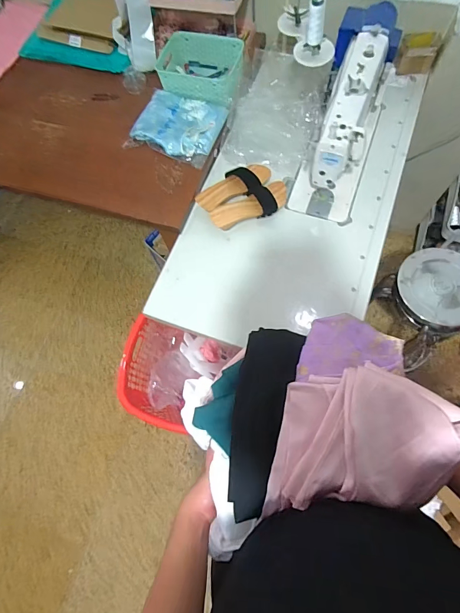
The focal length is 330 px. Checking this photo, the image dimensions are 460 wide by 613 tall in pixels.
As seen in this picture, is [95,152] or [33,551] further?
[33,551]

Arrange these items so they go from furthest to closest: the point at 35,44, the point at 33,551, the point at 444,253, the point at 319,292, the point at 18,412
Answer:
the point at 18,412, the point at 33,551, the point at 35,44, the point at 444,253, the point at 319,292

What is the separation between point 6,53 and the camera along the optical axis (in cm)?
124.9

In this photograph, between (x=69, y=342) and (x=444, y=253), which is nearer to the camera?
(x=444, y=253)

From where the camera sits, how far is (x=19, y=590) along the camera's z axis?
130.5 cm

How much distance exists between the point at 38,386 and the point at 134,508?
732 mm

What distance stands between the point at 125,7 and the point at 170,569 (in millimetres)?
1421

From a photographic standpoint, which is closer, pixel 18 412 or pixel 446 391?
pixel 446 391

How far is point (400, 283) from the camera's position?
3.494 feet

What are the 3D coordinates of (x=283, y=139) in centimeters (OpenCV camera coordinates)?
(16.4, -50.6, 101.6)

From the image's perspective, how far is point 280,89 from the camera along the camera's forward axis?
3.566 ft

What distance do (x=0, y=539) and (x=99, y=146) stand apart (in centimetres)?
160.9

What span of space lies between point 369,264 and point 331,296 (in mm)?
139

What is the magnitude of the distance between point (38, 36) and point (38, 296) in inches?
44.90

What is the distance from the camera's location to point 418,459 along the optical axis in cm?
39.7

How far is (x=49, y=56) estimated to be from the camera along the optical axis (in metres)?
1.215

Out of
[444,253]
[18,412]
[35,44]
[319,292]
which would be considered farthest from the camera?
[18,412]

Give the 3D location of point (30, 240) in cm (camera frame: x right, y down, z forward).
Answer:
(-112.9, -37.5, 189.2)

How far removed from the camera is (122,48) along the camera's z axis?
1104 mm

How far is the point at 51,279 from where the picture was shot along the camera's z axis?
5.995 feet

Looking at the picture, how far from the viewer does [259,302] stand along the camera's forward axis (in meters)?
0.892

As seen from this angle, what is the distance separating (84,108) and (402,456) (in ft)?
4.364

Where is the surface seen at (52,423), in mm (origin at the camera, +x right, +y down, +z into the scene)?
(-814, 536, 1532)
